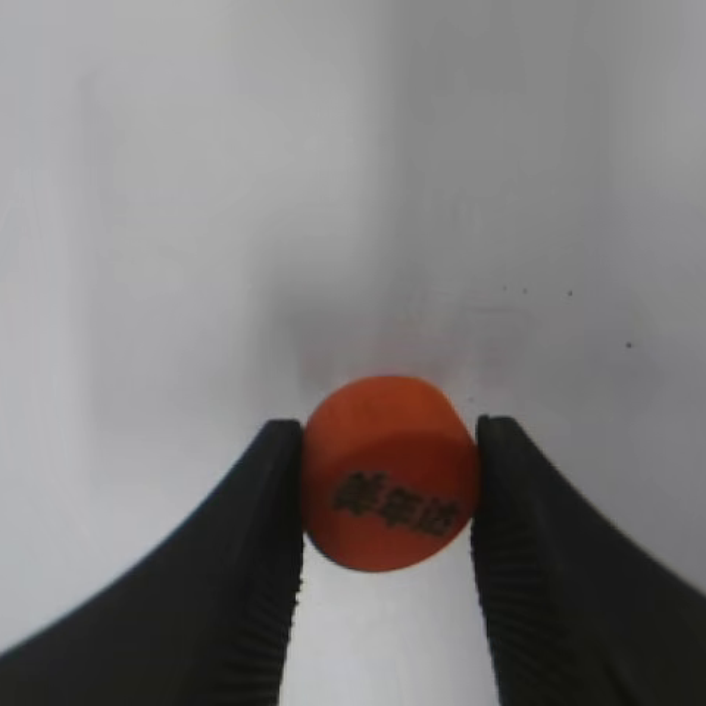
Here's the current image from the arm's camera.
1. Let me know the depth of the small orange cap. Use centimeters. Round it.
10 centimetres
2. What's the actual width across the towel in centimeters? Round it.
No towel in view
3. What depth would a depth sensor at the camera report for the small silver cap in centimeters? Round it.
No small silver cap in this image
